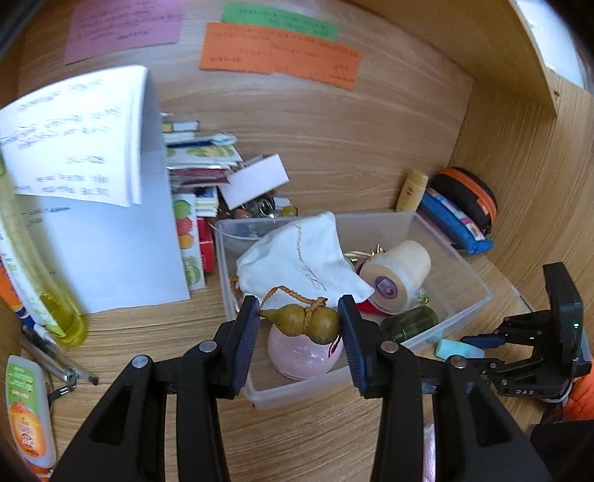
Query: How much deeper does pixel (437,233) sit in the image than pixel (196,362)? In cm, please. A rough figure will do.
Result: 19
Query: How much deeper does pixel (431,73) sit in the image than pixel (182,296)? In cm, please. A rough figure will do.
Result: 7
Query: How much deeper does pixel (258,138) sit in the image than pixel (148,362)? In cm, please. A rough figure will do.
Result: 21
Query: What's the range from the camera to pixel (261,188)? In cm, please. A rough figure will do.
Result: 24
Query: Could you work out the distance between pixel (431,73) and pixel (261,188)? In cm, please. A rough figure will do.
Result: 37
